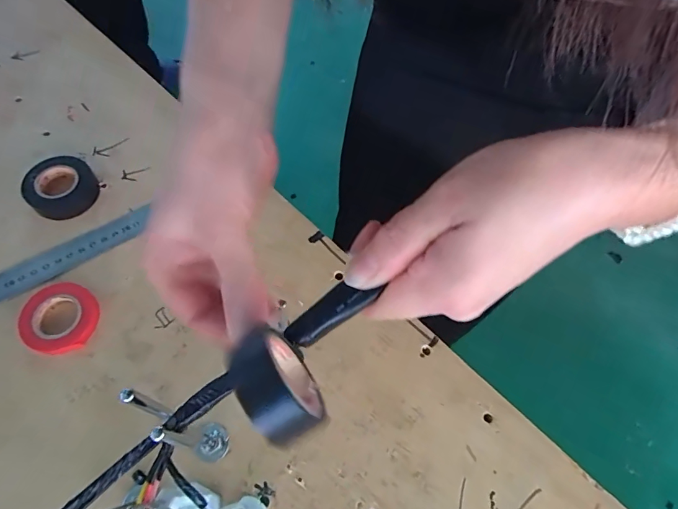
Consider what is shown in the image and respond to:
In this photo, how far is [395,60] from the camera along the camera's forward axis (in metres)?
0.529

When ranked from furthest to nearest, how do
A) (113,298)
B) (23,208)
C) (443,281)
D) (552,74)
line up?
(552,74), (23,208), (113,298), (443,281)

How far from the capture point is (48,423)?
1.008ft

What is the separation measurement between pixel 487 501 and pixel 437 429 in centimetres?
5.5

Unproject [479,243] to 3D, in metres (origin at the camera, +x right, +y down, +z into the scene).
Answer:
(0.055, -0.004, 0.171)

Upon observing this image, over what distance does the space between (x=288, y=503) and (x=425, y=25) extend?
512mm

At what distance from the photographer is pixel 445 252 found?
0.177 m

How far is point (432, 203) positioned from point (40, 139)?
426 millimetres

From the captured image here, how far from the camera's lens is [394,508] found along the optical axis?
29.4 cm

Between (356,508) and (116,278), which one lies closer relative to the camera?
(356,508)

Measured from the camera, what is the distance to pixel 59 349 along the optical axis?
0.322 meters

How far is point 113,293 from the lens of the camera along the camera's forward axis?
349 millimetres

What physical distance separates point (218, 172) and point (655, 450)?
1.278m

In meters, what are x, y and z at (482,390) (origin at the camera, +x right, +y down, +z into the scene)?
(0.113, 0.107, 0.342)

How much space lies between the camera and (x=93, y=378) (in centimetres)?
31.8

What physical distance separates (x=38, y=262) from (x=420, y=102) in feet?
1.492

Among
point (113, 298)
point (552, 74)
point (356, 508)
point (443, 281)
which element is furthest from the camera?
point (552, 74)

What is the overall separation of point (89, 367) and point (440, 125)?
18.50 inches

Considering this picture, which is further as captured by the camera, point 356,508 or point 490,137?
point 490,137

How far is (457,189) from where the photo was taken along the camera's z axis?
178mm

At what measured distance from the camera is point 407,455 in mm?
311

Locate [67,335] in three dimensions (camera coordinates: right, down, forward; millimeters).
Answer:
(-211, 63, 323)
